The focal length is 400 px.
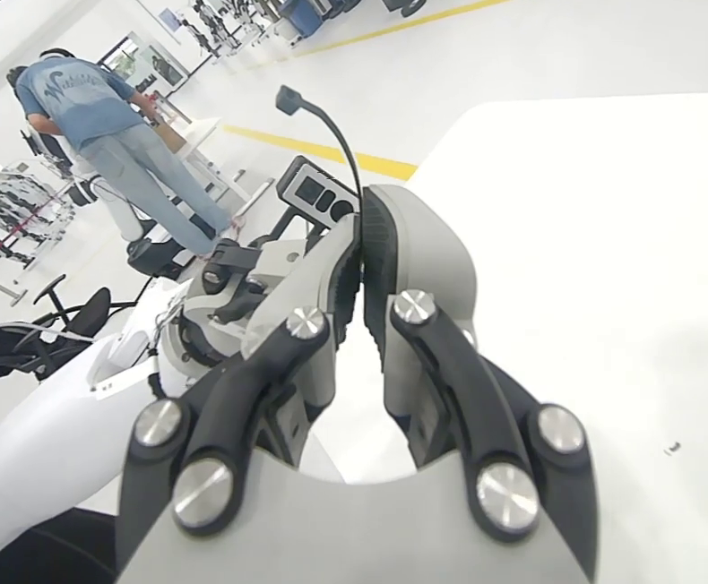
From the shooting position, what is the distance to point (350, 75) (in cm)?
322.0

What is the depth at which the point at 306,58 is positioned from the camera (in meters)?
4.442

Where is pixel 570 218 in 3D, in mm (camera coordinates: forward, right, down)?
(459, 256, -90)

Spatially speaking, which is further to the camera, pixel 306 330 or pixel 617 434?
pixel 617 434

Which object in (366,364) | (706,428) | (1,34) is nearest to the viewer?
(706,428)

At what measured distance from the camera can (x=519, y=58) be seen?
1879 mm

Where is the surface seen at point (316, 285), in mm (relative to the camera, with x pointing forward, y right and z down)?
(103, -9, -3)

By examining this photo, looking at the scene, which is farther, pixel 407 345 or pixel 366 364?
pixel 366 364

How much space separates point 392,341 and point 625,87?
6.048 ft

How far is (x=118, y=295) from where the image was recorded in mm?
3403

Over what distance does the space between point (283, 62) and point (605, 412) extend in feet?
18.997

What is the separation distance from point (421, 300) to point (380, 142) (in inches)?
94.13

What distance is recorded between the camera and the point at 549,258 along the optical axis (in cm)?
45.2

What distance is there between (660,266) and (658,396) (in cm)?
12.3

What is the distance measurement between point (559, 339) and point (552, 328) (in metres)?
0.013

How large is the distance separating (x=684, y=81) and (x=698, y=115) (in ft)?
4.071

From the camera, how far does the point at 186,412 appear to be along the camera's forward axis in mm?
80

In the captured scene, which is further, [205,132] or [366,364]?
[205,132]

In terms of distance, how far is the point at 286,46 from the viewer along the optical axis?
16.911 feet

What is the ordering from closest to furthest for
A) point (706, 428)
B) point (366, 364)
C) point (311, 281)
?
point (311, 281) < point (706, 428) < point (366, 364)

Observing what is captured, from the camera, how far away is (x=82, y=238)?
4944mm

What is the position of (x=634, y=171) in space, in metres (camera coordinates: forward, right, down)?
(0.436, 0.324, -0.140)

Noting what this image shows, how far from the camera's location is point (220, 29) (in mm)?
5392
